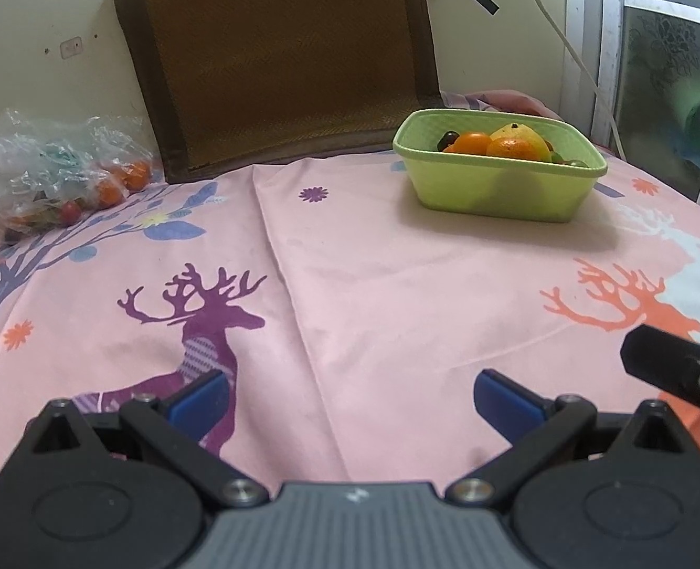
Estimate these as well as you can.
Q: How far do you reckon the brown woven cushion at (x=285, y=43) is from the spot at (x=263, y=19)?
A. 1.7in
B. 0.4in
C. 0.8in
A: A. 1.7in
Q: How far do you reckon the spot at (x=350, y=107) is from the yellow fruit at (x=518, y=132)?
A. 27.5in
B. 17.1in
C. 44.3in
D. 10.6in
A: D. 10.6in
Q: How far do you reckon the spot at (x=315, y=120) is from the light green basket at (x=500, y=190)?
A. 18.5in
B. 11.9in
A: B. 11.9in
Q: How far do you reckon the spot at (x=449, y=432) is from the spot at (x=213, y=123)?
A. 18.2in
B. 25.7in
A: A. 18.2in
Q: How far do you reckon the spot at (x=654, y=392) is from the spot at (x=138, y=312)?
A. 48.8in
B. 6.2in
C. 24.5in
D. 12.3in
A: D. 12.3in
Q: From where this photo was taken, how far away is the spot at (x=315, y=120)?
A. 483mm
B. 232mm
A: A. 483mm
